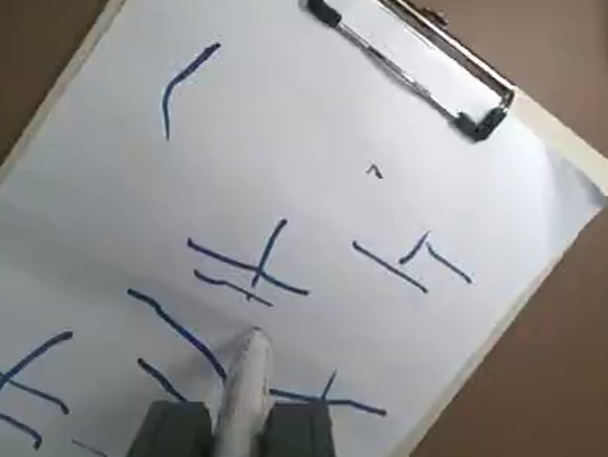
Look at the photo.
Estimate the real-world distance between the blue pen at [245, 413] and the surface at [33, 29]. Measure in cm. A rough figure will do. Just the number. 18
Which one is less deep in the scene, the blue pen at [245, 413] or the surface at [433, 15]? blue pen at [245, 413]
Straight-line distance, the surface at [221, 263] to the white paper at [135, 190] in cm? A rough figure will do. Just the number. 5
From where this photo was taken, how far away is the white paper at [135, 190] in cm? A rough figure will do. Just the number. 25
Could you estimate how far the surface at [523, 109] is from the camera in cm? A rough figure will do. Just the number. 27
